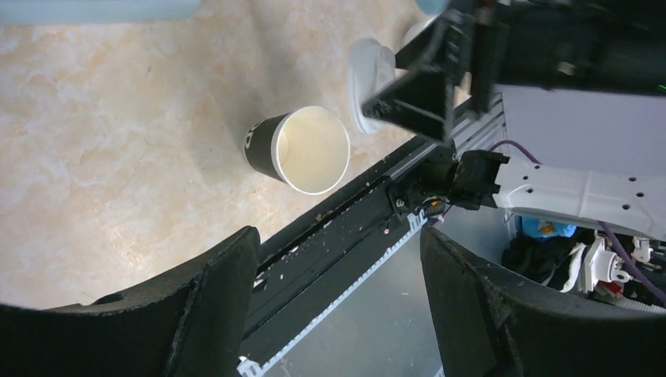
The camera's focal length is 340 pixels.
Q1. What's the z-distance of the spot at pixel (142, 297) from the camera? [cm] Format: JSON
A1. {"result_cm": 7.2}

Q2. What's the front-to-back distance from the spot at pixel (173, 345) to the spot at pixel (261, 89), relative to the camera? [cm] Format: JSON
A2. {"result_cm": 33.8}

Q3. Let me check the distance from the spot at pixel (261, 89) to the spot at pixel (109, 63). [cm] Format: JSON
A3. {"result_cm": 15.5}

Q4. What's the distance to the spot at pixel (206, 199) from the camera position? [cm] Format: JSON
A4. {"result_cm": 38.4}

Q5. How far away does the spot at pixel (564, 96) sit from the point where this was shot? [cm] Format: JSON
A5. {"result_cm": 67.9}

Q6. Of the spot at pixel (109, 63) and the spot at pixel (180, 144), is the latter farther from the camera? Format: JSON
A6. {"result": true}

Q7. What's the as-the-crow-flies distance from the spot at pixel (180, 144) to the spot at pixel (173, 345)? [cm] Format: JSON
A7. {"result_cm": 32.6}

